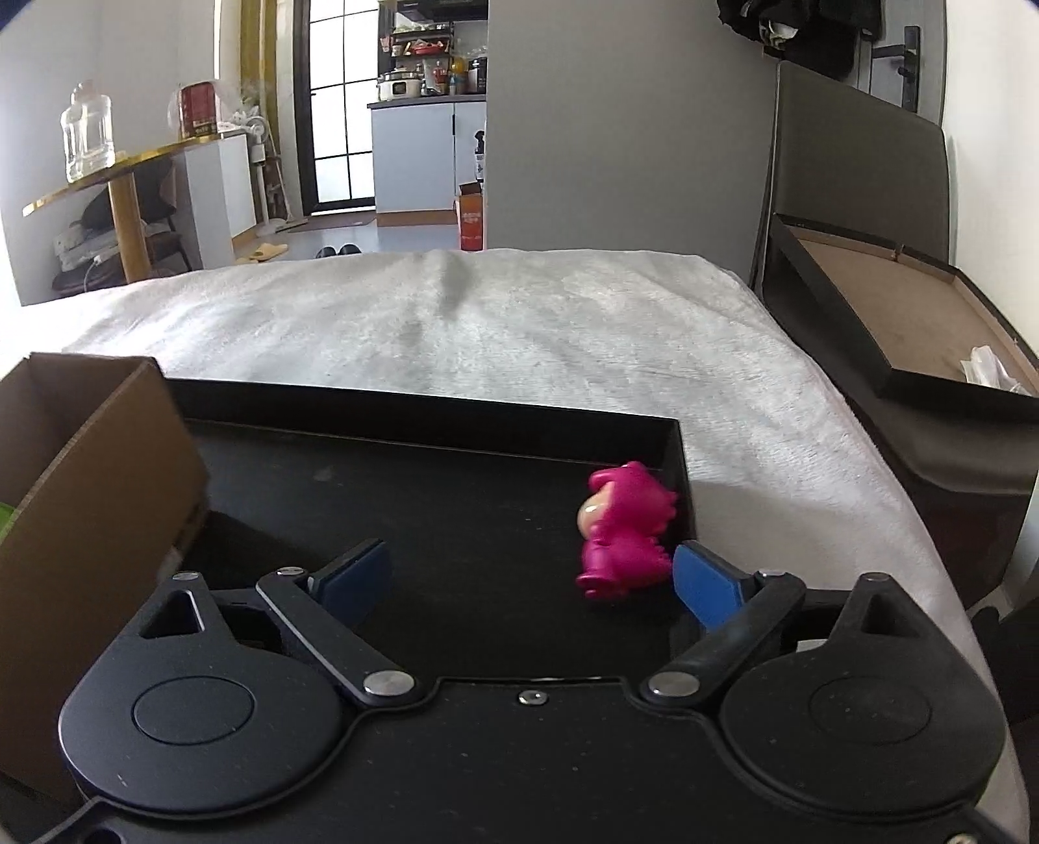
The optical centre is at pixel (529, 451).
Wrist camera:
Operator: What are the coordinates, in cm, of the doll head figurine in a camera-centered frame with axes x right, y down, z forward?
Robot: [3.7, 3.3, 18.2]
